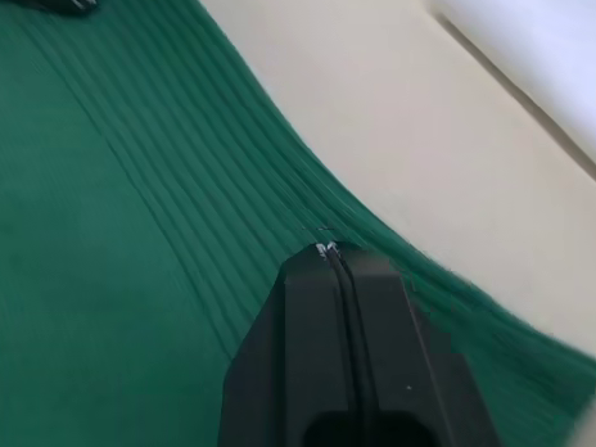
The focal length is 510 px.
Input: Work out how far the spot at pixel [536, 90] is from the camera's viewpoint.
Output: About 0.124 meters.
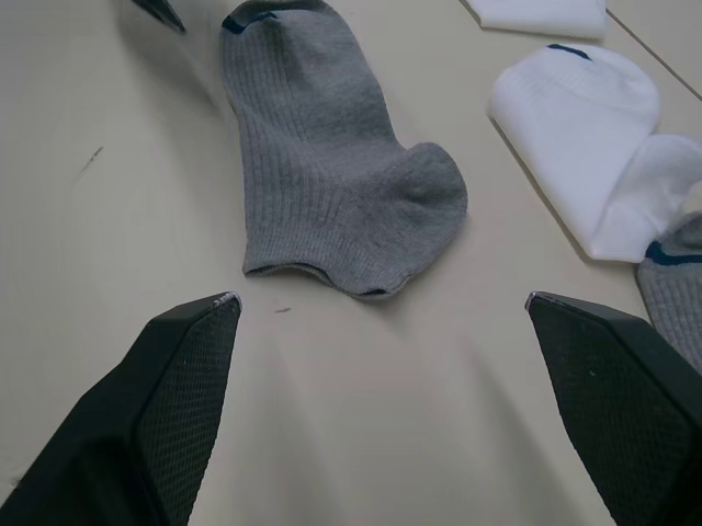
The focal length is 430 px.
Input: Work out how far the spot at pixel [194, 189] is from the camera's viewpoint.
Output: About 0.181 meters.
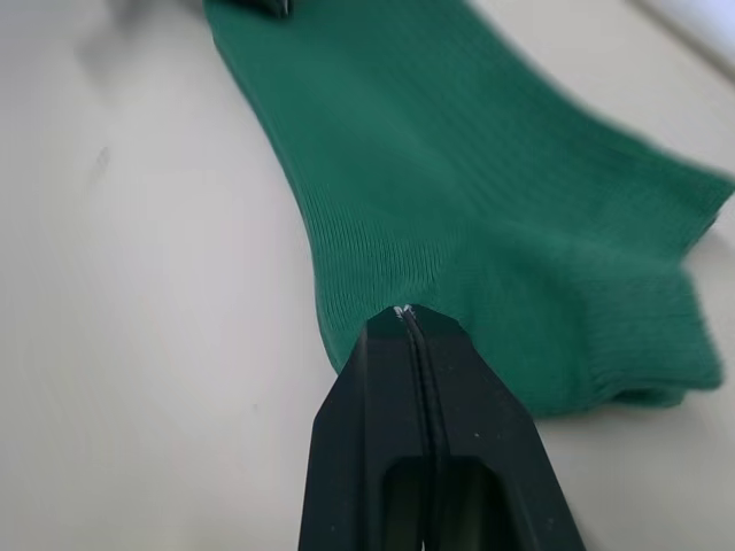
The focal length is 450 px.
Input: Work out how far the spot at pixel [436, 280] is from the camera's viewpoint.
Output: About 0.112 meters.
